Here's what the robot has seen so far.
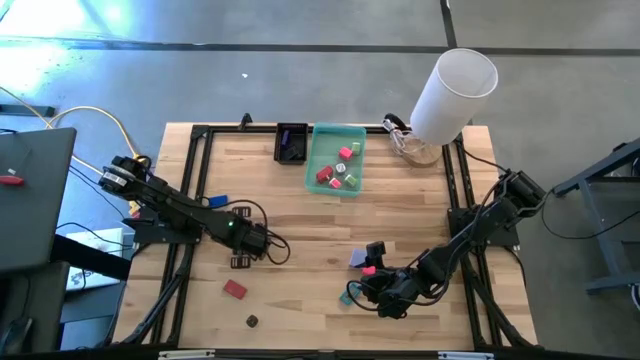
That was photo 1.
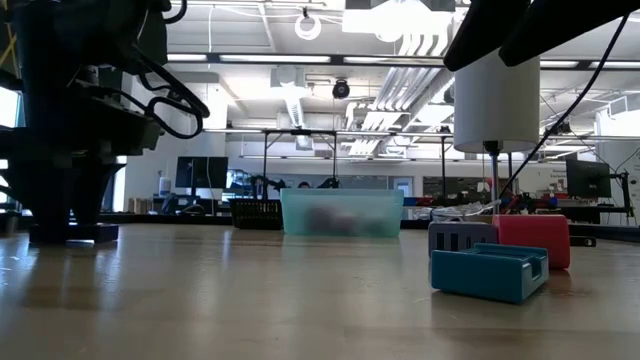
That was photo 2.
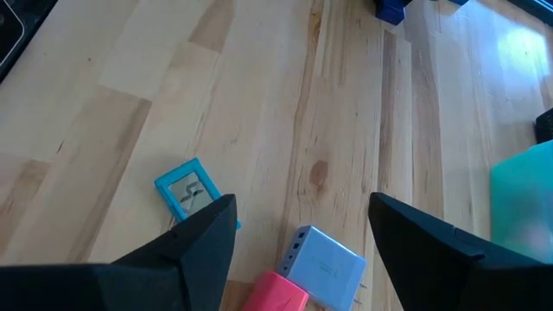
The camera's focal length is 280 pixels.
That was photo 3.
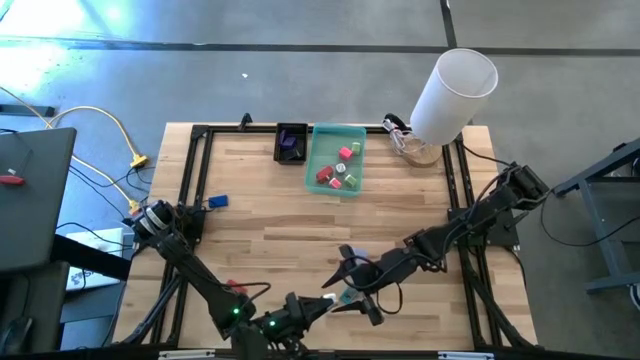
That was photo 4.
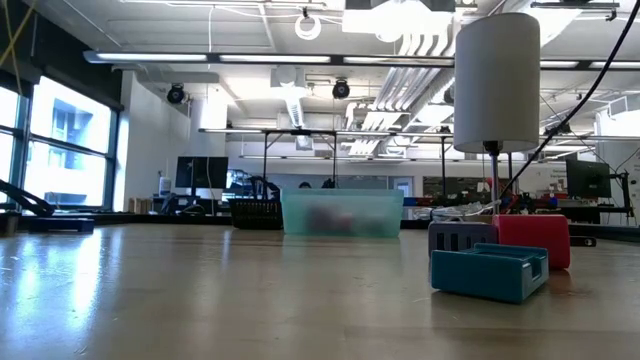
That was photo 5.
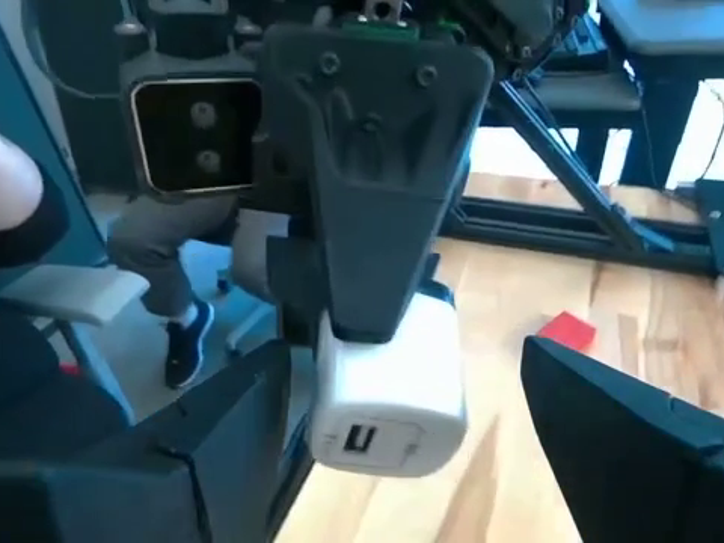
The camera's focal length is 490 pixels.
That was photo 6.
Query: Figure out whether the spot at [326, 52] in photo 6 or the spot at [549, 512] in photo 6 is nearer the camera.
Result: the spot at [326, 52] in photo 6
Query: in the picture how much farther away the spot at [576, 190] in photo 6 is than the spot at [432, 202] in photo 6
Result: 38.8 centimetres
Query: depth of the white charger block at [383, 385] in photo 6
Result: 10.1 centimetres
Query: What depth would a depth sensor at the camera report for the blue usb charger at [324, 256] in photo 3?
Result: 21.0 centimetres
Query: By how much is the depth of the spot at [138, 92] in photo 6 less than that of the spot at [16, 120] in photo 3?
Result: 4.8 centimetres
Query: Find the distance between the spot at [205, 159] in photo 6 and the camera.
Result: 15.9 centimetres
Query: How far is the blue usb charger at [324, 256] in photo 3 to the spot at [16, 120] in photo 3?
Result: 23.7 centimetres
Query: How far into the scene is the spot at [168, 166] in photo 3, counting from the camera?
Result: 21.6 centimetres
